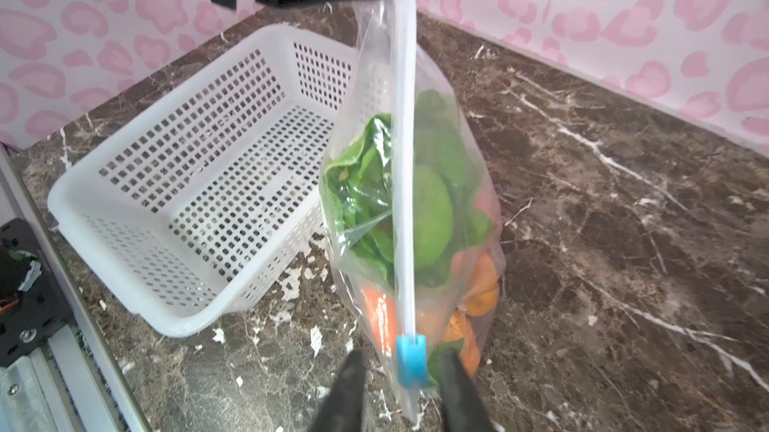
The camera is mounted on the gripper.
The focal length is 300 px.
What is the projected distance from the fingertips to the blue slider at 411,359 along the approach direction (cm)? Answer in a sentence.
To be level with the blue slider at 411,359, the gripper must still advance 0.9 cm.
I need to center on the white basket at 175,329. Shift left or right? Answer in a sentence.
To bring the tool in line with the white basket at 175,329, nudge it left.
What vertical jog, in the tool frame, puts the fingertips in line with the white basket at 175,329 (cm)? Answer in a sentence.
In the end effector's frame, the vertical correction needed to align with the white basket at 175,329 is 10.8 cm down.
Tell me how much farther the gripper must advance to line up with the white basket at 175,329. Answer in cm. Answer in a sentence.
The remaining forward travel before the fingers are even with the white basket at 175,329 is 10.7 cm.
